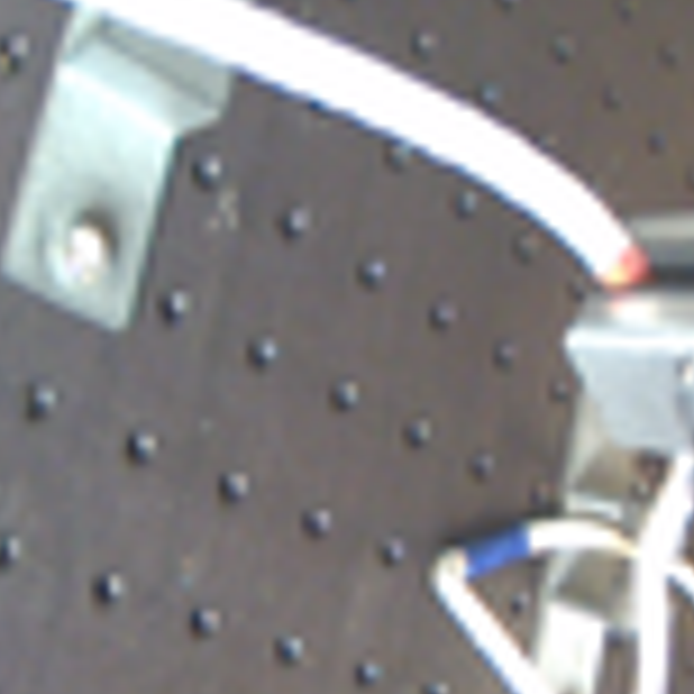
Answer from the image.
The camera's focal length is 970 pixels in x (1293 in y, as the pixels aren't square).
Estimate the distance between the camera and the fixture at [123, 86]. (Unit: inches) Digits only. -> 8
How far back from the lens is the point at [168, 515]? (Unit: inches) Digits only. -> 9
Distance between the fixture at [123, 86] and the point at [652, 105] please
(Unit: inches) Digits only. -> 8
